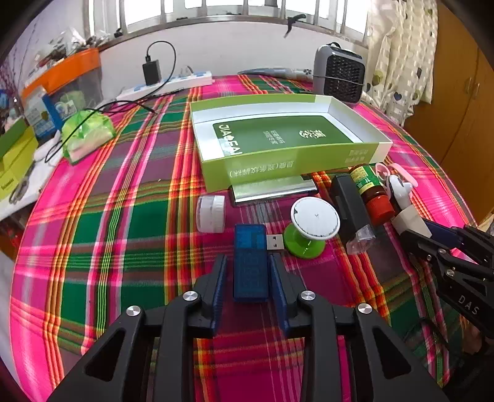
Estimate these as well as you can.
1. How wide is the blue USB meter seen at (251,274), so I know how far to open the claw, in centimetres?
2.0 cm
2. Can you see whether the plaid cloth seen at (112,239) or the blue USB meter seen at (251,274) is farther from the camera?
The plaid cloth
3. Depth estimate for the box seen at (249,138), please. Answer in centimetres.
21.9 cm
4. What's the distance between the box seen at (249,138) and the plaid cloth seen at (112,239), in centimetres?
18.5 cm
